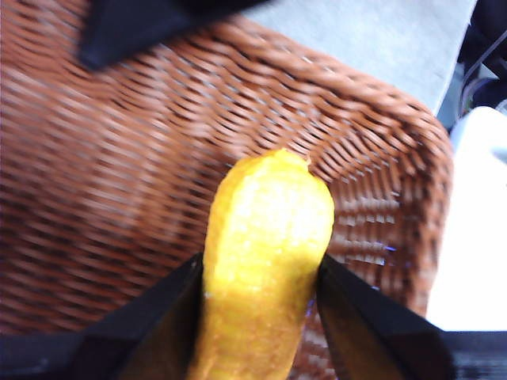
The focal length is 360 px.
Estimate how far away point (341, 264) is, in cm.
11.7
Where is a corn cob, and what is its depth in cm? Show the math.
Pixel: (265, 262)
Opposite edges: (202, 259), (315, 277)
Size in pixels = √((315 - 202)² + (277 - 259)²) = 114 px
Physical size ≈ 3.9 cm
Depth = focal length · physical size / size in pixels = 360 · 3.9 / 114 = 12.3 cm
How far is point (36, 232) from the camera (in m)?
0.18
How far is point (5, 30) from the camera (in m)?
0.19
